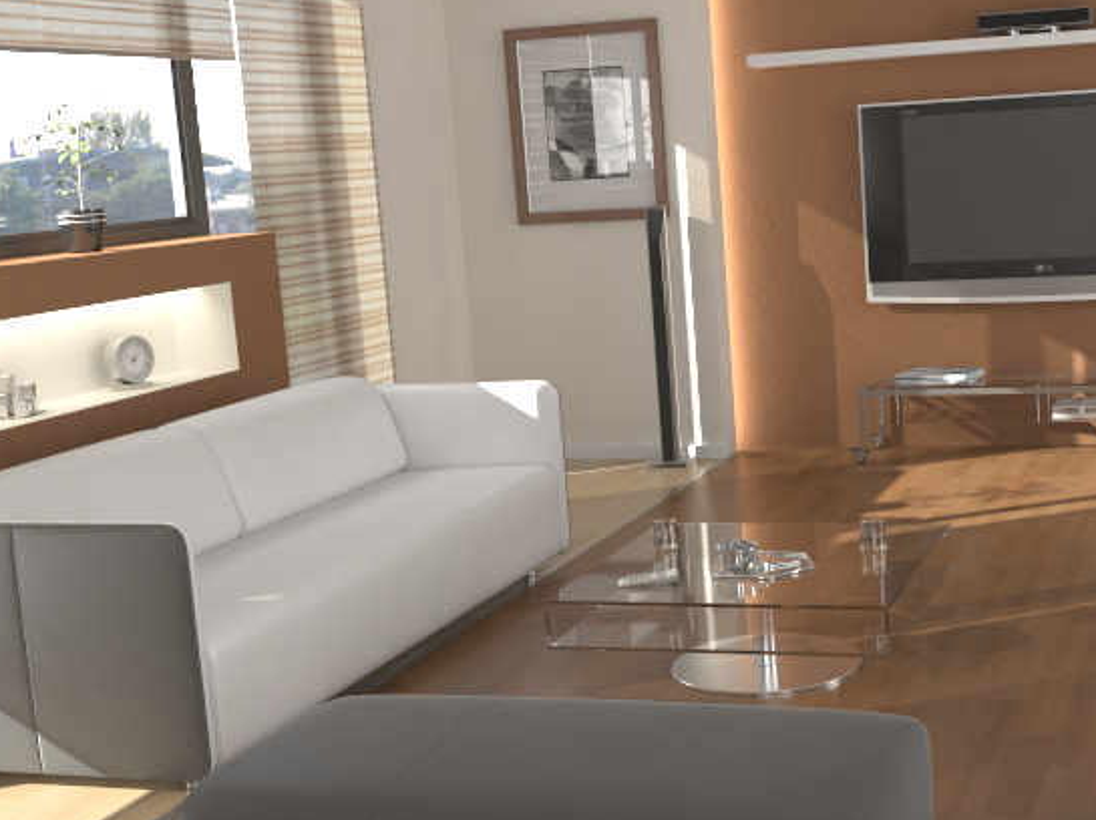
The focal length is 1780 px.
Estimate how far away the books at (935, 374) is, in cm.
784.0
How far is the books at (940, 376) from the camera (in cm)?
784.2
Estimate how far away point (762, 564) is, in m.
4.79
